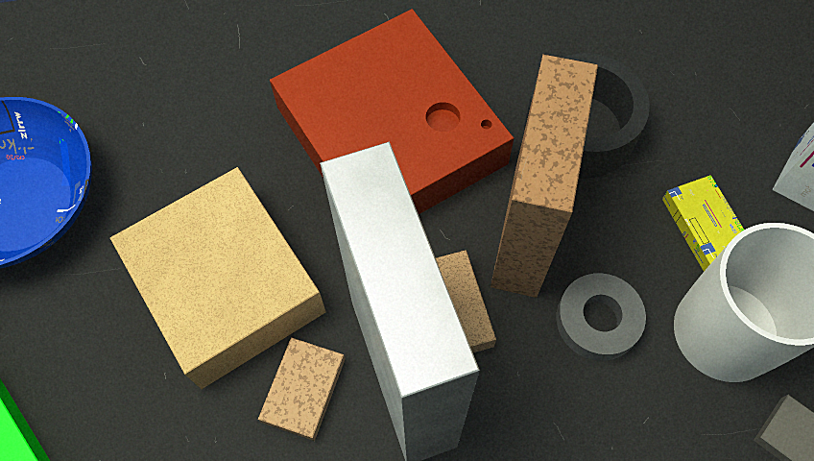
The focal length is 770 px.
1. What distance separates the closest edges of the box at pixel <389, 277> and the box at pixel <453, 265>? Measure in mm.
31
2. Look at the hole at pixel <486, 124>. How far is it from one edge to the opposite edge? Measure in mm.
10
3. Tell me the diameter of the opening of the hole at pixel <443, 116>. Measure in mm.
31
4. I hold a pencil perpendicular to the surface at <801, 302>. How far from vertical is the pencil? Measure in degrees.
89
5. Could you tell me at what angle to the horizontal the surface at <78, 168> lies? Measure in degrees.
48
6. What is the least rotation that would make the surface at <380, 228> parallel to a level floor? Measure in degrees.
0
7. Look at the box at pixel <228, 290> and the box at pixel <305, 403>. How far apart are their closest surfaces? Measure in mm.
7
